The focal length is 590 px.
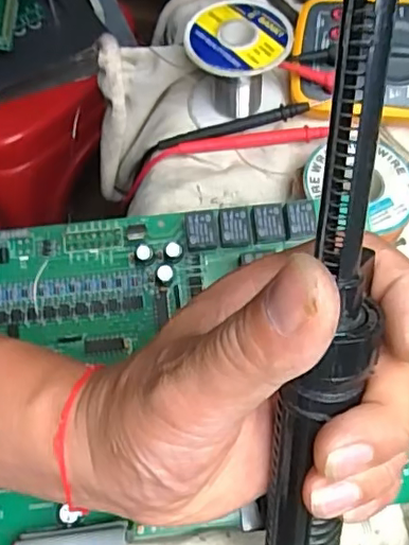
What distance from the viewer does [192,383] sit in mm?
165

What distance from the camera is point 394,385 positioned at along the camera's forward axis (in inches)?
7.37

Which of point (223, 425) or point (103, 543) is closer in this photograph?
point (223, 425)

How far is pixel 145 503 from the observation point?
8.13 inches

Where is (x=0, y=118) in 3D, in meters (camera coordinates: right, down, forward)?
(-0.221, -0.168, 0.634)

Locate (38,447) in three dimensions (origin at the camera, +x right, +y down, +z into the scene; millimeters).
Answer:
(-58, 61, 216)

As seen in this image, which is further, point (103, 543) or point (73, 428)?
point (103, 543)

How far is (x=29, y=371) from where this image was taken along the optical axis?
0.743 ft

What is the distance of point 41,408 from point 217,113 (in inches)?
9.65

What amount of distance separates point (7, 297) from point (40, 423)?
0.387ft

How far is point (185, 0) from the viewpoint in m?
0.452

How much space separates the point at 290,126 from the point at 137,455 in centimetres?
25.9

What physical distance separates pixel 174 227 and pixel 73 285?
2.43 inches

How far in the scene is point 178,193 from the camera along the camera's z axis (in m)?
0.375

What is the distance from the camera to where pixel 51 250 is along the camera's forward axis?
321mm

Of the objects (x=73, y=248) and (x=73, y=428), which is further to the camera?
(x=73, y=248)

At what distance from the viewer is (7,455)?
0.225 meters

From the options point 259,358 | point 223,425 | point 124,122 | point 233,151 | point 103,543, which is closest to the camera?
point 259,358

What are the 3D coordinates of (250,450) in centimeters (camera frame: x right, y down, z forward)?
(1.7, 6.4, 22.2)

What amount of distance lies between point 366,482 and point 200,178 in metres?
0.229

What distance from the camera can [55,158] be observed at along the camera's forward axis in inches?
27.32

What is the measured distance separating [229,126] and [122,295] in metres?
0.140

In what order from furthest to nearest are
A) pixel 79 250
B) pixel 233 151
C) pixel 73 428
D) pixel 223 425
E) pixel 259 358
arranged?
pixel 233 151 > pixel 79 250 > pixel 73 428 > pixel 223 425 > pixel 259 358
